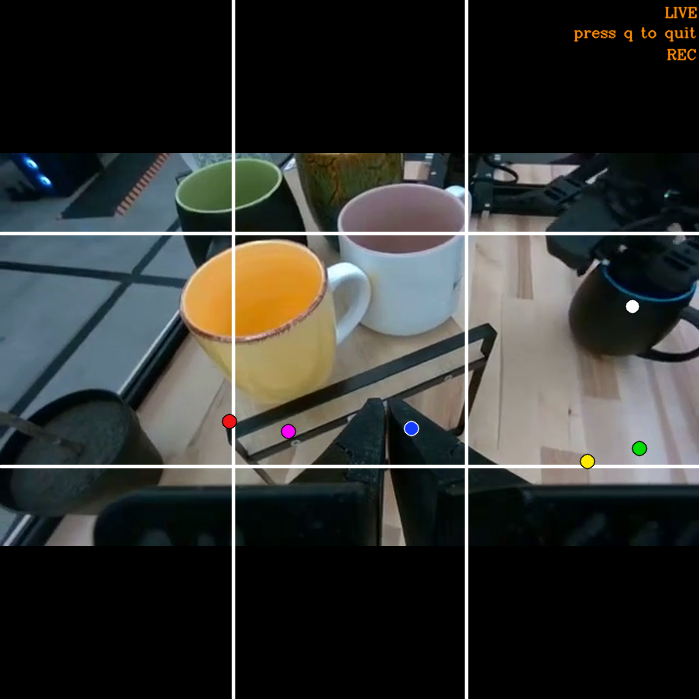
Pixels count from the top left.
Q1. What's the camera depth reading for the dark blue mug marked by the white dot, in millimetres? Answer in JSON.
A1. {"value_mm": 359}

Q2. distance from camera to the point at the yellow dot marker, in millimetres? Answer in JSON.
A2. {"value_mm": 379}

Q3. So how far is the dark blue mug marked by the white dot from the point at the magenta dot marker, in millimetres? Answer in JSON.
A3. {"value_mm": 364}

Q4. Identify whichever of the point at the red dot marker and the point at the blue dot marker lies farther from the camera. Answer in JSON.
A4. {"value": "point at the red dot marker"}

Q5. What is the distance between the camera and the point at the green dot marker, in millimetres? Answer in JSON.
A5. {"value_mm": 379}

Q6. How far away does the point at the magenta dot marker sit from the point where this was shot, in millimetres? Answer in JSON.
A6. {"value_mm": 267}

